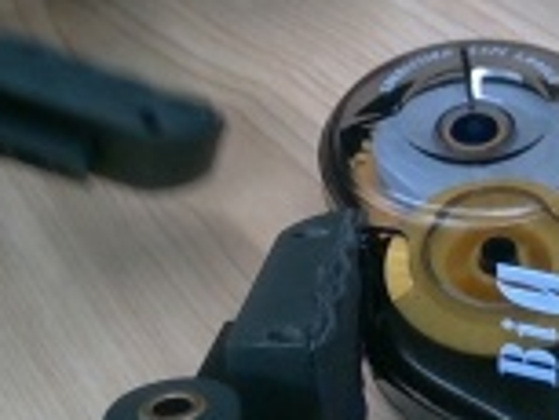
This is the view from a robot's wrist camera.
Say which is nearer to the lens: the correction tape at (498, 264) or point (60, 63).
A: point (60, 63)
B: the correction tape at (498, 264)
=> B
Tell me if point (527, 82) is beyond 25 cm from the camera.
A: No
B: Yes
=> A
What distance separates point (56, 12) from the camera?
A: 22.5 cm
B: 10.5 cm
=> A
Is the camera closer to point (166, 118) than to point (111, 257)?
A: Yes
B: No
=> A
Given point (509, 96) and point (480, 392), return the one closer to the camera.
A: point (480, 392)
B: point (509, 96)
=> A
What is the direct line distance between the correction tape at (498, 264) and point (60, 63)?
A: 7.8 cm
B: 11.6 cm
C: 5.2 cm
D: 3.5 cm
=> A
